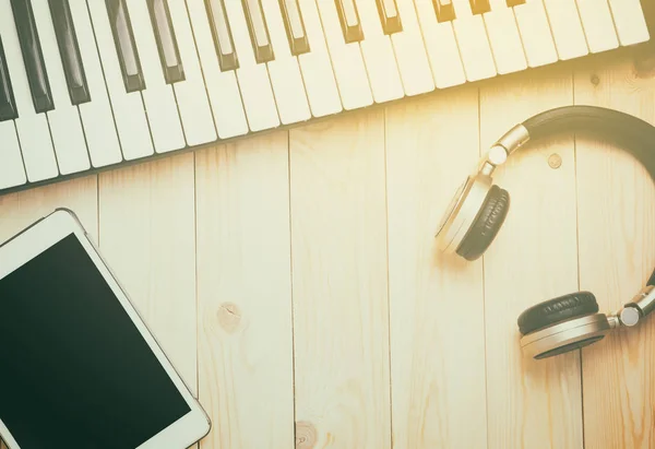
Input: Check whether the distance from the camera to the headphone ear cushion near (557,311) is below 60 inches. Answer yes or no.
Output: yes
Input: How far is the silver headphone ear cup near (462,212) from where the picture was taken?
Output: 29.8 inches
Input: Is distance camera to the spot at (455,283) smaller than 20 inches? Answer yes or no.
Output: no
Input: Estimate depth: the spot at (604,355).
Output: 32.5 inches
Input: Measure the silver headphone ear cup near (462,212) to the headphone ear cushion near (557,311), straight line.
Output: 4.1 inches
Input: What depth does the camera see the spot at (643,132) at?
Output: 30.8 inches
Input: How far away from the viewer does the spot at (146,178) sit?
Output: 32.1 inches
